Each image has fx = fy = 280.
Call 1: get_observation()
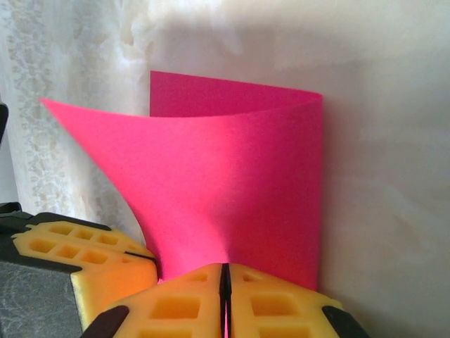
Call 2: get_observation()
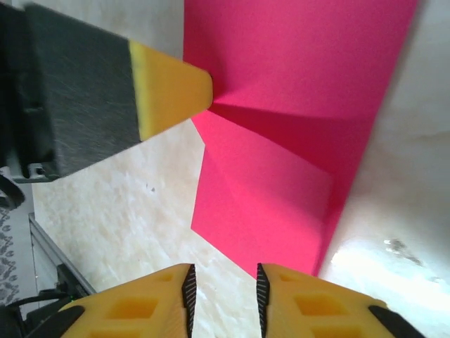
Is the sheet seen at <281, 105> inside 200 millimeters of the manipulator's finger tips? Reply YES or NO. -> YES
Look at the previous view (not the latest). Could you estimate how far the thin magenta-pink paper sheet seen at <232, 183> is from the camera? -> 83 millimeters
